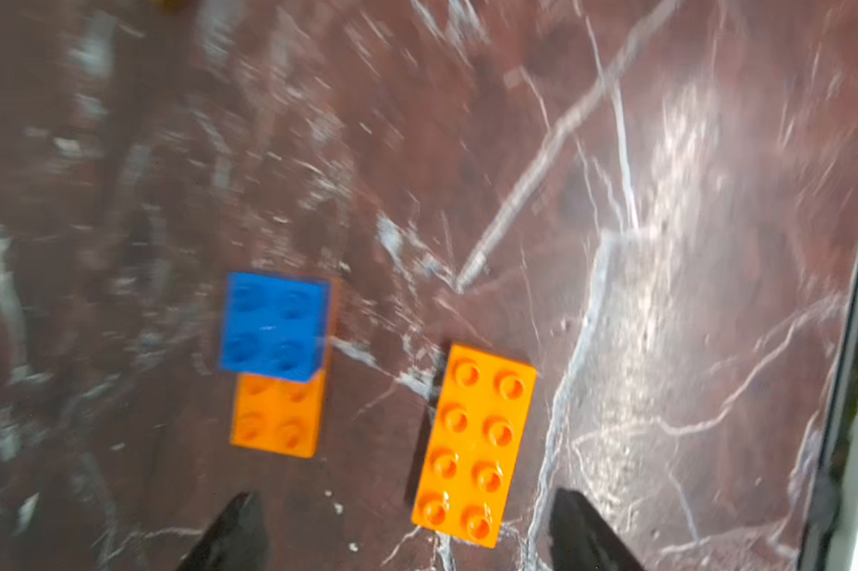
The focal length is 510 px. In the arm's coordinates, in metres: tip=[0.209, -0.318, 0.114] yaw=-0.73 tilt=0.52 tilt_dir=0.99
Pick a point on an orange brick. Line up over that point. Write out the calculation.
Orange brick: at (485, 399)
Going straight down, the gripper lands at: (427, 375)
Offset right in the picture ≈ 0.021 m
Offset up in the picture ≈ -0.005 m
Picture right, in the arm's axes = (cos(yaw), sin(yaw)) = (cos(-0.73), sin(-0.73)) = (0.745, -0.667)
Picture up, in the arm's axes = (-sin(yaw), cos(yaw)) = (0.667, 0.745)
Move = offset right × picture right + offset up × picture up = 0.021 × (0.745, -0.667) + (-0.005) × (0.667, 0.745) = (0.012, -0.018) m
Goal = tip + move = (0.209, -0.318) + (0.012, -0.018) = (0.221, -0.336) m
Length of the move = √(0.012² + (-0.018)²) = 0.022 m
Lined up to begin with (within 0.02 m)? 0.022 ≥ 0.02, so no
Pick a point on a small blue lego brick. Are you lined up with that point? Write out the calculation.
Small blue lego brick: at (274, 332)
Going straight down, the gripper lands at: (427, 375)
Offset right in the picture ≈ -0.051 m
Offset up in the picture ≈ 0.020 m
Picture right, in the arm's axes = (cos(yaw), sin(yaw)) = (cos(-0.73), sin(-0.73)) = (0.745, -0.667)
Picture up, in the arm's axes = (-sin(yaw), cos(yaw)) = (0.667, 0.745)
Move = offset right × picture right + offset up × picture up = -0.051 × (0.745, -0.667) + 0.020 × (0.667, 0.745) = (-0.025, 0.049) m
Goal = tip + move = (0.209, -0.318) + (-0.025, 0.049) = (0.184, -0.269) m
Length of the move = √((-0.025)² + 0.049²) = 0.055 m
Lined up (within 0.02 m)? 0.055 ≥ 0.02, so no
